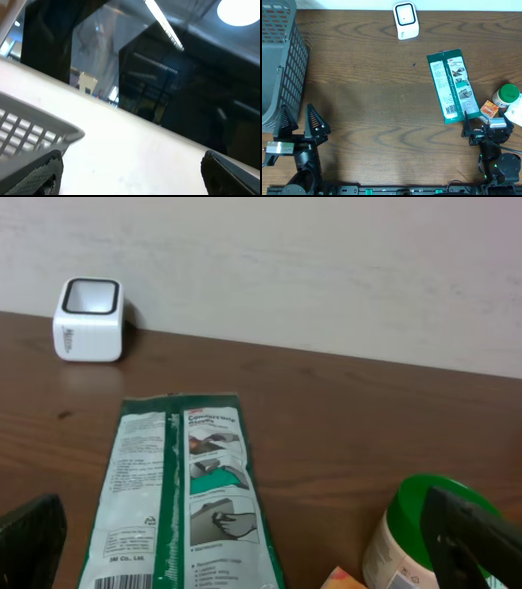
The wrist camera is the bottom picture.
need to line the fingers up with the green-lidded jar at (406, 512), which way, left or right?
Right.
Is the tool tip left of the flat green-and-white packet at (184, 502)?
No.
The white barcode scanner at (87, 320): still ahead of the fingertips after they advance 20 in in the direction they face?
No.
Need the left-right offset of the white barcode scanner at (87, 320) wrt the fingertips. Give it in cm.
20.4 cm to the left.
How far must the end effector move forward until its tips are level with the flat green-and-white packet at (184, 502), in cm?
14.5 cm.
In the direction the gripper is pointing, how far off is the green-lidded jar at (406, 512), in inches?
3.8 in.
